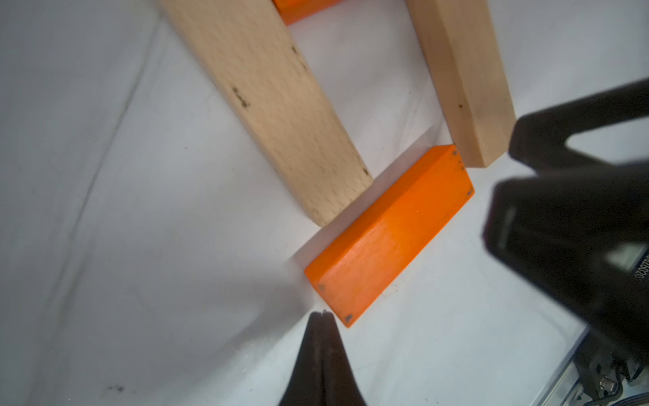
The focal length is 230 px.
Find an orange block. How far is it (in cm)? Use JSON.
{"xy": [373, 251], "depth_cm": 9.9}
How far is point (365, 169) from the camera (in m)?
0.091
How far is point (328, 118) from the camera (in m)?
0.083
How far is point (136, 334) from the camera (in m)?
0.083
